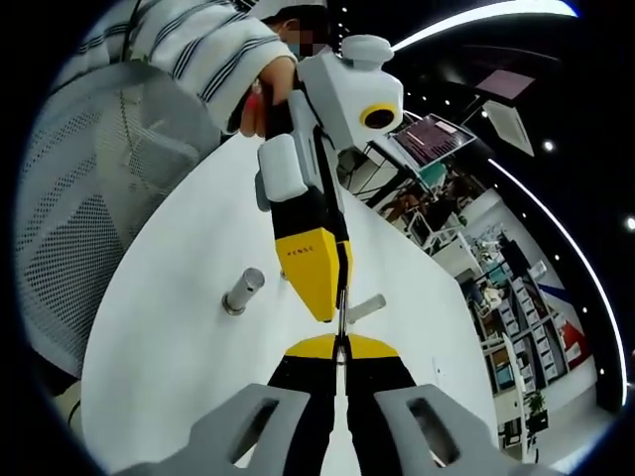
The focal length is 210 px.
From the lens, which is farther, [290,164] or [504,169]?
[504,169]

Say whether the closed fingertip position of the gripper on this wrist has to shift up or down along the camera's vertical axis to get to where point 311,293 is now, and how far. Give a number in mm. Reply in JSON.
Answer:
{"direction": "up", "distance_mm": 36}

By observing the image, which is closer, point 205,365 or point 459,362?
point 205,365

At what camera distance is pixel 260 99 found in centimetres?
12.4

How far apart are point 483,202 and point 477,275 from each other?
2997 millimetres

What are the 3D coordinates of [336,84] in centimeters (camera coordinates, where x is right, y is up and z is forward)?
(0.4, 9.3, 9.9)

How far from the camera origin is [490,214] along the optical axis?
4.639 meters

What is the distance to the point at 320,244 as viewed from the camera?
0.102 m

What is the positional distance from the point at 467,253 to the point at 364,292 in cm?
322.5

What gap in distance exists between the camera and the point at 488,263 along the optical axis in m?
3.156

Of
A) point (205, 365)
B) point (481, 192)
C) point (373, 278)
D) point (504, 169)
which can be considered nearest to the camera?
point (205, 365)

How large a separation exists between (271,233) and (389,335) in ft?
0.872

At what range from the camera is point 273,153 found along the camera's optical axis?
3.81 inches

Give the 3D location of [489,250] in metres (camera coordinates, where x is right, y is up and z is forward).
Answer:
(3.227, -0.156, 3.390)

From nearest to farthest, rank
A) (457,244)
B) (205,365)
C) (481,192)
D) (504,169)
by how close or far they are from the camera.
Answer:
(205,365) < (457,244) < (504,169) < (481,192)

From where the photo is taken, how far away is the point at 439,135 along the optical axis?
0.595m

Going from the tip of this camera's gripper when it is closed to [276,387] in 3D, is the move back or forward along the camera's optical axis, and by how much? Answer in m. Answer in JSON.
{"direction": "back", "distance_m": 0.068}

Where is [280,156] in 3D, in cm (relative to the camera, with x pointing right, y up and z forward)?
(-2.5, 4.3, 9.6)

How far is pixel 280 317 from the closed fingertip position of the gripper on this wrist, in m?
0.123

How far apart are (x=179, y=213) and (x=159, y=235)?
43 mm

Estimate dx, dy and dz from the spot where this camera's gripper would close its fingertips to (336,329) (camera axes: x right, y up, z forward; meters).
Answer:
(0.005, -0.058, 0.148)

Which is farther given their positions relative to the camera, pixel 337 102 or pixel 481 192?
pixel 481 192

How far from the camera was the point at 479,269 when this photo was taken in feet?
9.853

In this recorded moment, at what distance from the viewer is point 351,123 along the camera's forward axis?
5.18 inches

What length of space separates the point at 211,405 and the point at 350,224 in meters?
0.437

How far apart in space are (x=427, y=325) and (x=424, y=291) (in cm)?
13.1

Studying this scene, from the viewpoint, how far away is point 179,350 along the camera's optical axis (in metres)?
0.131
